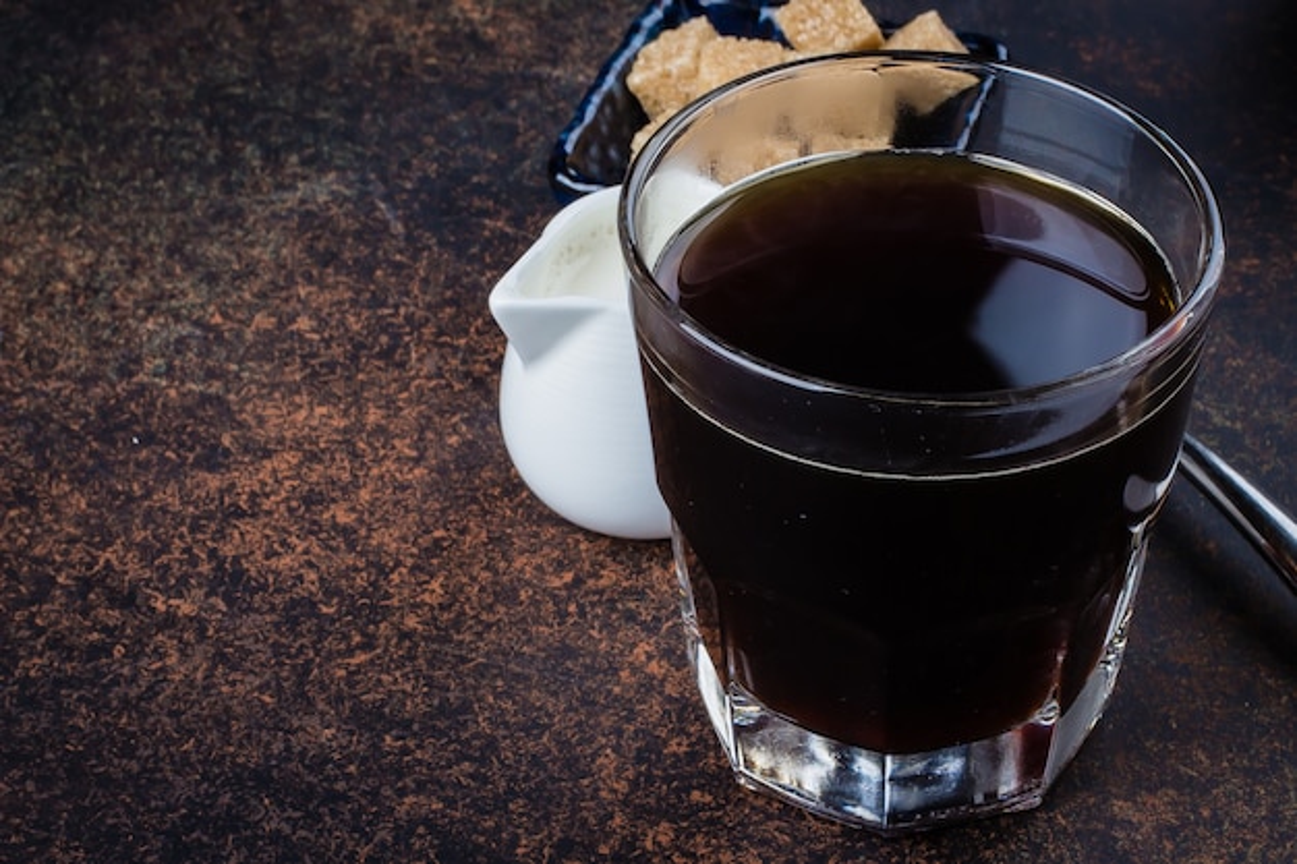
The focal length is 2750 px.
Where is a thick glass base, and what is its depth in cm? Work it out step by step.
Location: (904, 773)
Endpoints: (726, 753), (1078, 749)
Apparent size = sqrt((1078 - 726)**2 + (753 - 749)**2) = 352 px
Real size ~ 5.5 cm
Distance = focal length * real size / apparent size = 2750 * 5.5 / 352 = 43.0 cm
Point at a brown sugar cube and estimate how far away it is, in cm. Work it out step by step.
Location: (736, 61)
Endpoints: (699, 71), (786, 48)
Apparent size = sqrt((786 - 699)**2 + (71 - 48)**2) = 90 px
Real size ~ 1.7 cm
Distance = focal length * real size / apparent size = 2750 * 1.7 / 90 = 51.9 cm
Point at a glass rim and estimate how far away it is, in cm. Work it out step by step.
Location: (933, 398)
Endpoints: (618, 212), (1223, 262)
Apparent size = sqrt((1223 - 618)**2 + (262 - 212)**2) = 607 px
Real size ~ 8.3 cm
Distance = focal length * real size / apparent size = 2750 * 8.3 / 607 = 37.6 cm
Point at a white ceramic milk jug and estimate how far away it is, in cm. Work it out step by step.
Location: (577, 378)
Endpoints: (556, 216), (597, 531)
Apparent size = sqrt((597 - 556)**2 + (531 - 216)**2) = 318 px
Real size ~ 5.4 cm
Distance = focal length * real size / apparent size = 2750 * 5.4 / 318 = 46.7 cm
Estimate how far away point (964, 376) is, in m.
0.385
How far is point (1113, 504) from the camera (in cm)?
38.5
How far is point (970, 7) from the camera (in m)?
0.617
